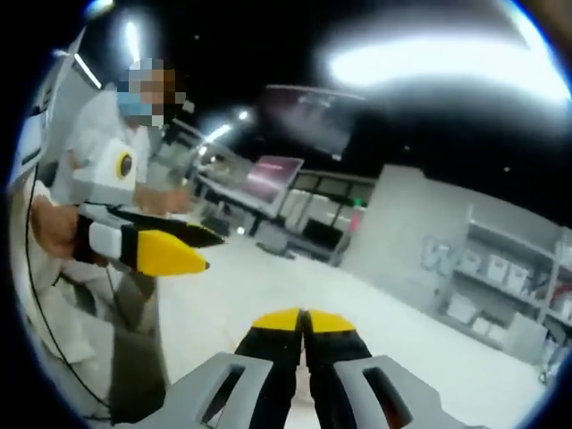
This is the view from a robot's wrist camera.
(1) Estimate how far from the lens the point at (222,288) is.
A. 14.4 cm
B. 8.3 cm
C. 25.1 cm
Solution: C.
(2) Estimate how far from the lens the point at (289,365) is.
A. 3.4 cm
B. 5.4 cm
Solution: B.
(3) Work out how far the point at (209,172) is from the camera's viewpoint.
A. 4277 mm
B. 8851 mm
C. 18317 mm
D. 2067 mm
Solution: A.
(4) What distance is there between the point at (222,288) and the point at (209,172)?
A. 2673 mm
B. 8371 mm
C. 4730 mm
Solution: C.
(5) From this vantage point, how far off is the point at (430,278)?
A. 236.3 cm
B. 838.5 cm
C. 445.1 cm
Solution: A.
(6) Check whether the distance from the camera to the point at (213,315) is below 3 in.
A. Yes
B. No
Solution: B.
